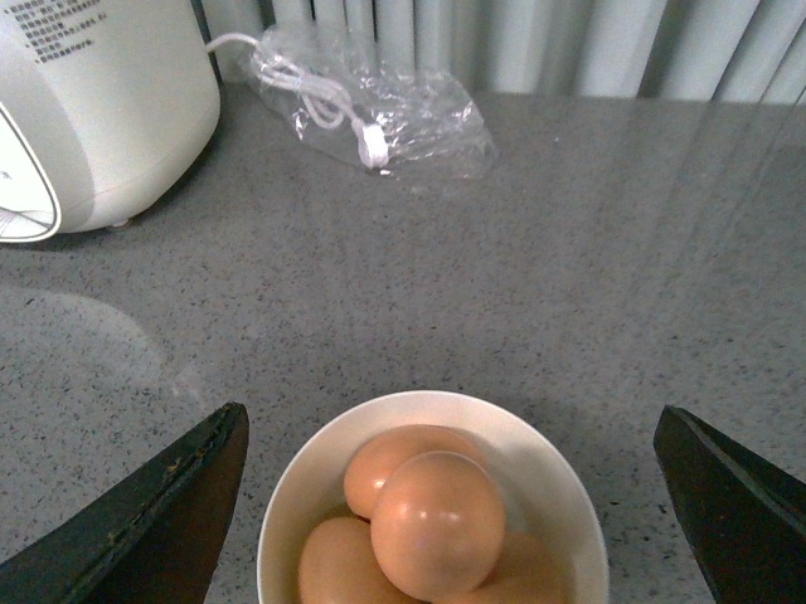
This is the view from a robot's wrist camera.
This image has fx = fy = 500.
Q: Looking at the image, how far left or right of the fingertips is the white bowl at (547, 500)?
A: Right 4.7 cm.
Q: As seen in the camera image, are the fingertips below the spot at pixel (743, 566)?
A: No.
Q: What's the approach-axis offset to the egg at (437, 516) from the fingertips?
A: 2.0 cm.
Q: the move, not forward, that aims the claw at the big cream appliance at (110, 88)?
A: Left 17.6 cm, then up 3.6 cm.
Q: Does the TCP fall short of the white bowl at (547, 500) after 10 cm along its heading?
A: No.
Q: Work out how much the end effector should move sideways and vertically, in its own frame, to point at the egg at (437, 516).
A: Right 0.2 cm, then down 5.6 cm.
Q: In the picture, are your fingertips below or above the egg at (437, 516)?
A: Above.
